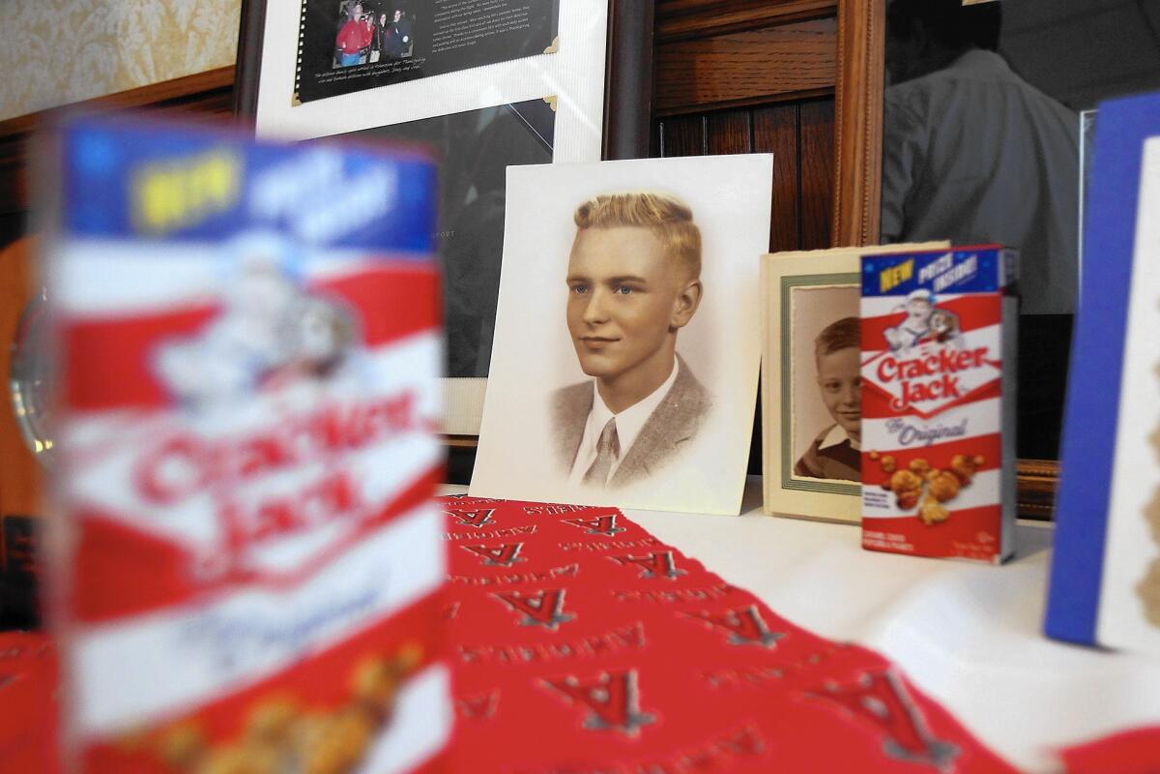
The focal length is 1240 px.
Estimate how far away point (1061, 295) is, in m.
0.663
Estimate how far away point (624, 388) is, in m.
0.722
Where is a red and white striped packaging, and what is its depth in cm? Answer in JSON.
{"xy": [940, 403], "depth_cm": 58.1}
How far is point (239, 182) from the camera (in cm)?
34.1
